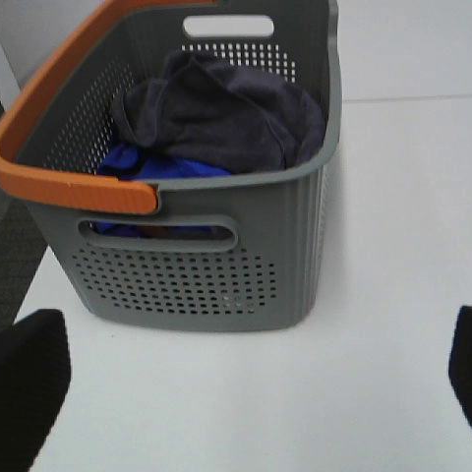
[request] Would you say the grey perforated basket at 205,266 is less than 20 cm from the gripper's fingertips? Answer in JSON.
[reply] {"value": false}
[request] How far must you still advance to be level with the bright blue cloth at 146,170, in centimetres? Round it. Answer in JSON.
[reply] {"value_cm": 42}
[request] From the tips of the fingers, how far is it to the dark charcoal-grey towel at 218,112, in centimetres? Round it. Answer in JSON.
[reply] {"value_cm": 44}
